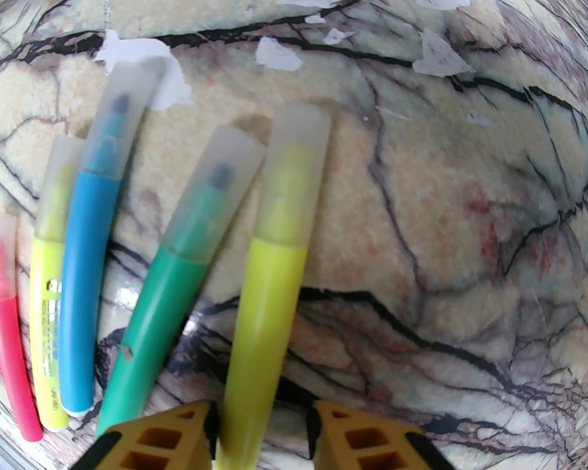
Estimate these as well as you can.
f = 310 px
> Viewed upside down, would the blue pen @ (131, 85) look higher in the photo than the green pen @ (225, 170)?
No.
> Moving from the whitish translucent cap @ (292, 172) to the blue pen @ (131, 85), does the horizontal pixel coordinate increase?
No.
> Suppose someone mistakenly exchanged the positions of the blue pen @ (131, 85) and the green pen @ (225, 170). Would the green pen @ (225, 170) end up on the left or right of the blue pen @ (131, 85) from this camera's view?
Left.
> Does a band rising from the image's bottom edge touch the green pen @ (225, 170) before it touches the blue pen @ (131, 85)?
Yes.
